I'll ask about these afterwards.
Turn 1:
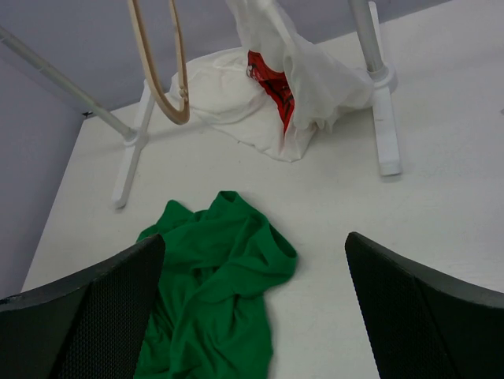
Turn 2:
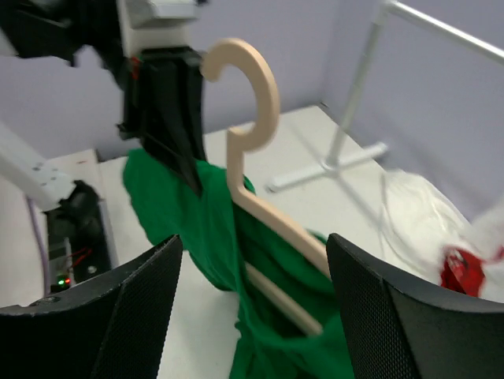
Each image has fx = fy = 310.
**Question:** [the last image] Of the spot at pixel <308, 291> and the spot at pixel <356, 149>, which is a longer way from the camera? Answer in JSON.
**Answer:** {"result": "spot at pixel <356, 149>"}

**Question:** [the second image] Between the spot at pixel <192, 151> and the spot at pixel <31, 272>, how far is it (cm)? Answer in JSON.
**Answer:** {"result_cm": 52.5}

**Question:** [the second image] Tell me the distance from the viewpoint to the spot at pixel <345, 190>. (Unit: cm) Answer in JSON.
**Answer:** {"result_cm": 78.6}

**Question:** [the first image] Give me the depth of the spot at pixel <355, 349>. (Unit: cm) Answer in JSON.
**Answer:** {"result_cm": 39.0}

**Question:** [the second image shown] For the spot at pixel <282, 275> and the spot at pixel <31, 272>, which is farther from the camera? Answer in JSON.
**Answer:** {"result": "spot at pixel <31, 272>"}

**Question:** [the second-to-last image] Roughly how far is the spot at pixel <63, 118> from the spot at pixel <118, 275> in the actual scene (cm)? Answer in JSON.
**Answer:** {"result_cm": 103.3}

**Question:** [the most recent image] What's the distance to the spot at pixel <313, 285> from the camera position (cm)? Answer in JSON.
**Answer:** {"result_cm": 25.0}

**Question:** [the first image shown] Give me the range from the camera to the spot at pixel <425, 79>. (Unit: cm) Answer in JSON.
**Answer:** {"result_cm": 50.2}

